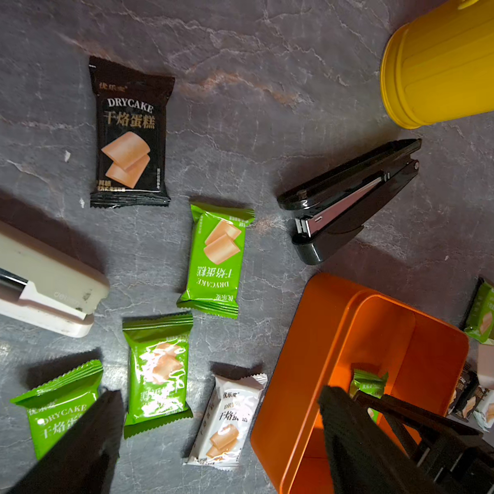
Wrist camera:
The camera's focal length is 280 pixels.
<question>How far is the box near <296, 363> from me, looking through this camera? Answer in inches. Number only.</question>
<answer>9.9</answer>
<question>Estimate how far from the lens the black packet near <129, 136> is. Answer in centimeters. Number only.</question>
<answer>18.0</answer>
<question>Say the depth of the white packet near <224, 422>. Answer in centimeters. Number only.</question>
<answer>24.2</answer>
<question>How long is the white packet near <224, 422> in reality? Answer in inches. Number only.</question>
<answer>3.0</answer>
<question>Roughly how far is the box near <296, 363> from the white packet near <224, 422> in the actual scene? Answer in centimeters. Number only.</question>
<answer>8.0</answer>
